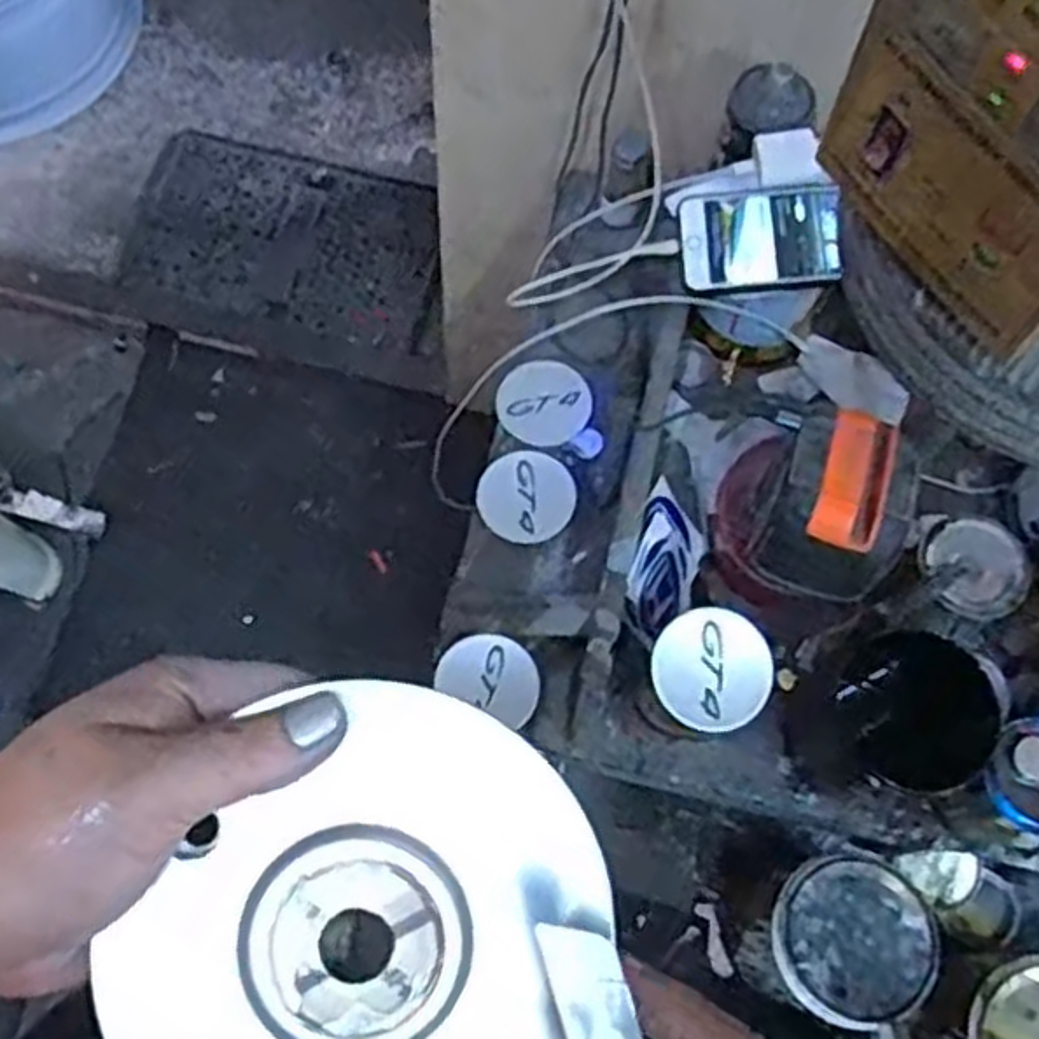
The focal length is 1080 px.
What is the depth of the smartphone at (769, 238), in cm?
77.9
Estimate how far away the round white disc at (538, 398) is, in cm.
87.8
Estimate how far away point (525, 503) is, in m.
0.838
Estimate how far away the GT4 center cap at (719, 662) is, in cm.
68.2
